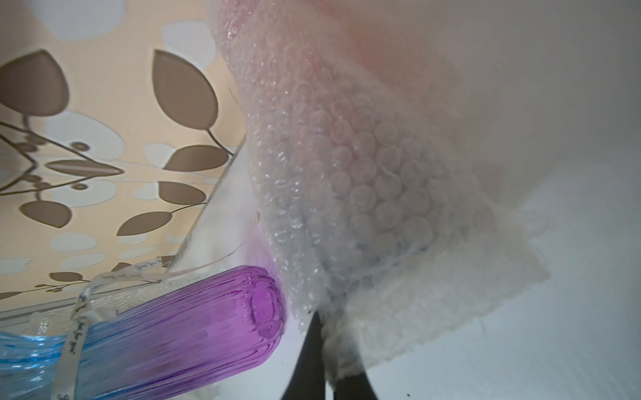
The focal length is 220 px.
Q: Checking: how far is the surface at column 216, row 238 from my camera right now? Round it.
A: 16 in
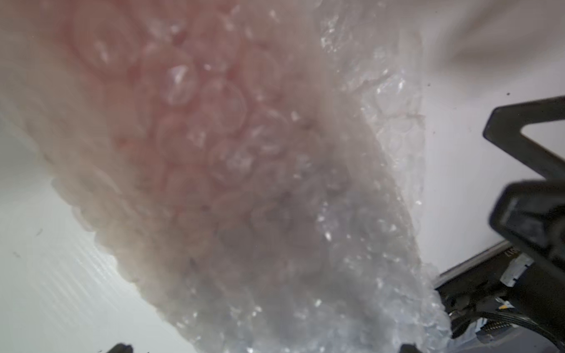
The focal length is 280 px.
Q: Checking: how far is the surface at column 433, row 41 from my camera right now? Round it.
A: 7 in
